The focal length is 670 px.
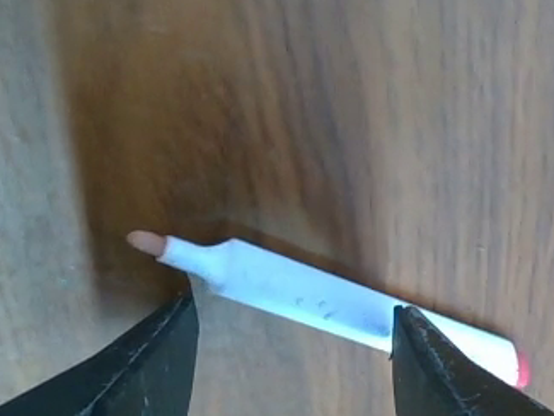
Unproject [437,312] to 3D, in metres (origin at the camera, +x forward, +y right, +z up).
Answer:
(0.168, 0.041, -0.027)

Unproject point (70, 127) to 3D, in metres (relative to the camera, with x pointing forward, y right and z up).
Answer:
(0.126, -0.038, 0.015)

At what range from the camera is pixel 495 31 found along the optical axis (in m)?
0.134

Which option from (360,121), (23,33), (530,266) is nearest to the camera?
(23,33)

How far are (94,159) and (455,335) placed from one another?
3.81 inches

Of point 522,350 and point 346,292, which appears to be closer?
point 346,292

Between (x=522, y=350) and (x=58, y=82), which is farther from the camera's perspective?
(x=522, y=350)

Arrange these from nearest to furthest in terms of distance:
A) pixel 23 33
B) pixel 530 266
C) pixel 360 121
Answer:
pixel 23 33
pixel 360 121
pixel 530 266

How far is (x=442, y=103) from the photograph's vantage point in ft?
0.458

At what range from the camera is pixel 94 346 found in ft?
0.494

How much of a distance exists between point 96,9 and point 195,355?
0.074m

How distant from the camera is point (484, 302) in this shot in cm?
17.0

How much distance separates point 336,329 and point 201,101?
0.212 ft

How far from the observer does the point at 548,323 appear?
0.179 metres

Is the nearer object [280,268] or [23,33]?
[23,33]

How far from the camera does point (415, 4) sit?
12.8cm

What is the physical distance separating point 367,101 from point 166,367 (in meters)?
0.065

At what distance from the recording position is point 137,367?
0.106 meters

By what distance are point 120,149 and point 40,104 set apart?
0.016 metres

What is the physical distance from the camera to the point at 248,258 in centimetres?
14.6

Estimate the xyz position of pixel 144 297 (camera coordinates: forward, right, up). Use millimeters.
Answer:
(147, -29, -19)

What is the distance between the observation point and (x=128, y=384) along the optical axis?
0.325 feet
